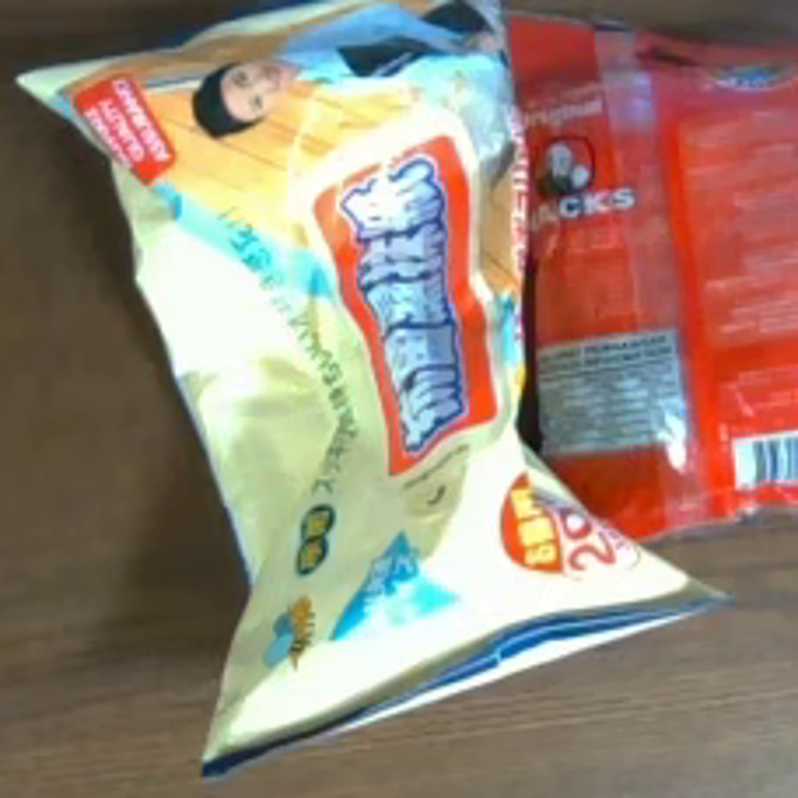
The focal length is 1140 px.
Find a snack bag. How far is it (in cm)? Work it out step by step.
Location: (309, 134)
Edges: (237, 22), (462, 688)
Size in pixels = √((462 − 237)² + (688 − 22)²) = 703 px
Real size ≈ 18.0 cm
Distance = focal length × real size ÷ size in pixels = 1140 × 18.0 ÷ 703 = 29.2 cm
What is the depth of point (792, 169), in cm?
30.0
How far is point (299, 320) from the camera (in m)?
0.303
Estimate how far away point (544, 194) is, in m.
0.313
